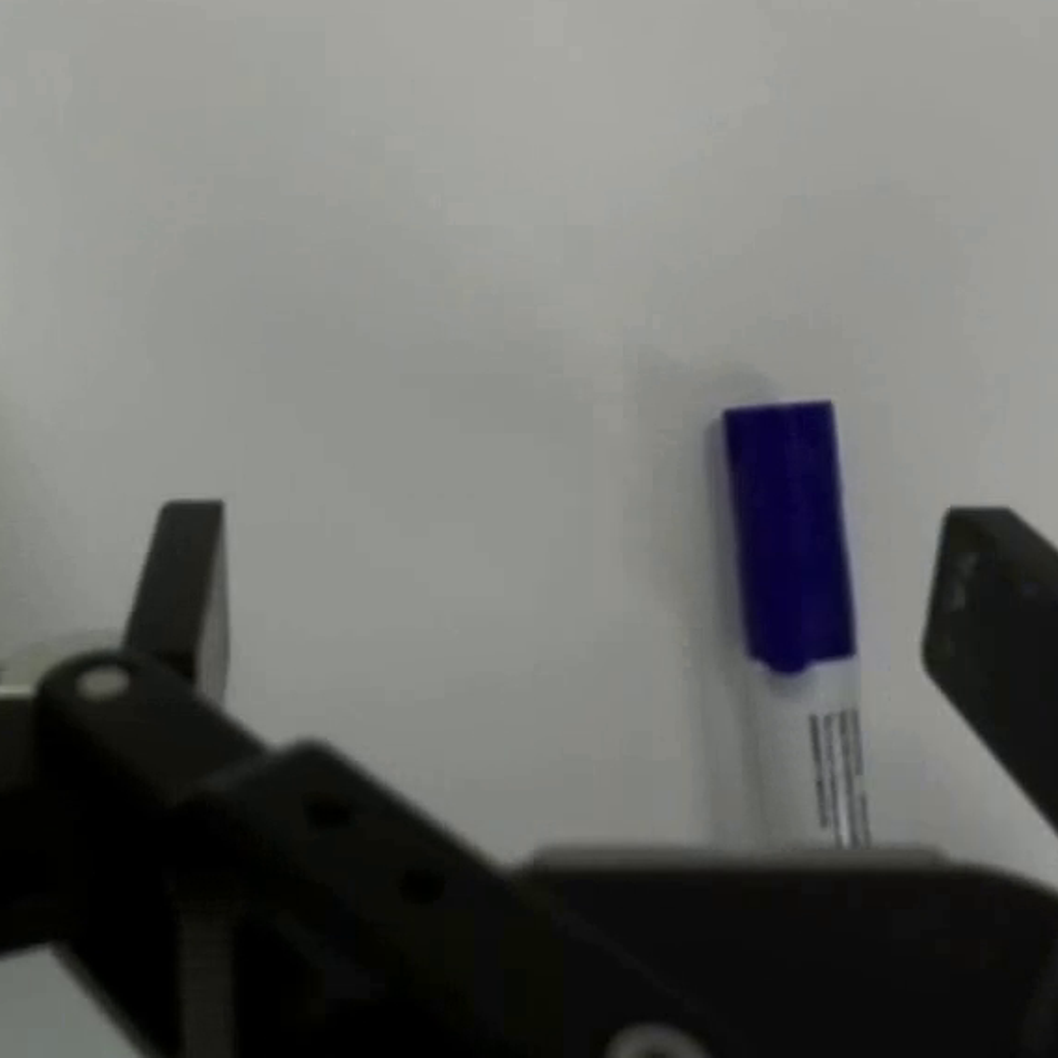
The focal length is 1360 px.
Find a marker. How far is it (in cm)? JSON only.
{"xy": [776, 441], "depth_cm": 19.4}
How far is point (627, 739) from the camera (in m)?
0.21
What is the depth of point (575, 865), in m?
0.10
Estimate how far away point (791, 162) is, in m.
0.21
